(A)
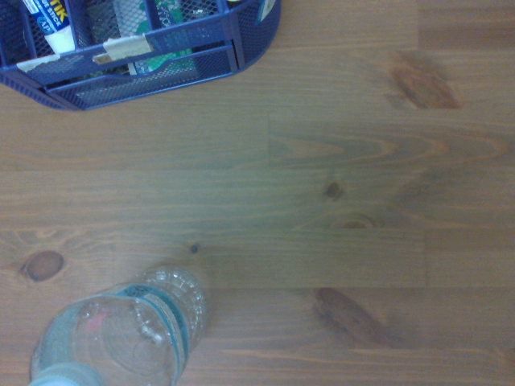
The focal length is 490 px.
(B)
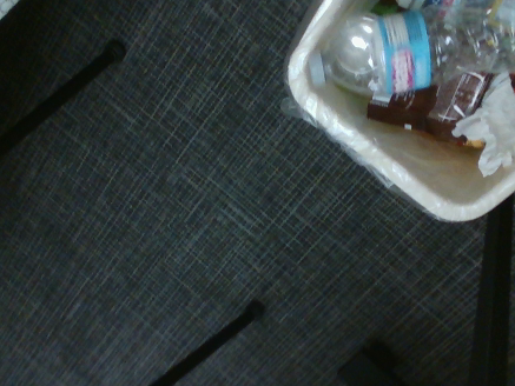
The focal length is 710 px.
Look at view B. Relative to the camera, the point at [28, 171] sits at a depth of 119 centimetres.
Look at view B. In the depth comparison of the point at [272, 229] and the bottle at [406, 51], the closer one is the bottle at [406, 51].
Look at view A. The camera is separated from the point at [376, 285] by 36 centimetres.
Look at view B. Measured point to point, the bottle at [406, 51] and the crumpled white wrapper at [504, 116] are 11 centimetres apart.
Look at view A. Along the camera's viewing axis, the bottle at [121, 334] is 21 centimetres out.
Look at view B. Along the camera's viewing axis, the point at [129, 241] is 118 centimetres out.
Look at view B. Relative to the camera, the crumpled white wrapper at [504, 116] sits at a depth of 62 centimetres.
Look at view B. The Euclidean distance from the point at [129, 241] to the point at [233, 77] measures 35 centimetres.
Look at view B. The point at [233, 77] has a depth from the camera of 101 centimetres.
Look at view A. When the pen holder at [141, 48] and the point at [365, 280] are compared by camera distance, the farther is the point at [365, 280].
